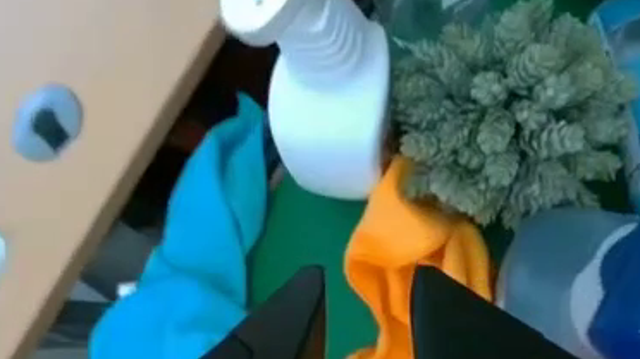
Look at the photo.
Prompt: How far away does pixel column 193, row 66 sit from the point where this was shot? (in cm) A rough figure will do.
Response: 51 cm

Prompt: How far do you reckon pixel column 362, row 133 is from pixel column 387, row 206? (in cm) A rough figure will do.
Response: 6 cm

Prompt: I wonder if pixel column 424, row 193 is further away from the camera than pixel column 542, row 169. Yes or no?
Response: yes

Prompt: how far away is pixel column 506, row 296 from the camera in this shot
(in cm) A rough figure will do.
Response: 31 cm

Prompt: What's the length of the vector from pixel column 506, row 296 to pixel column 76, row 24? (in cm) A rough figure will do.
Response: 47 cm

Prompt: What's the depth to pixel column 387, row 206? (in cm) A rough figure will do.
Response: 38 cm

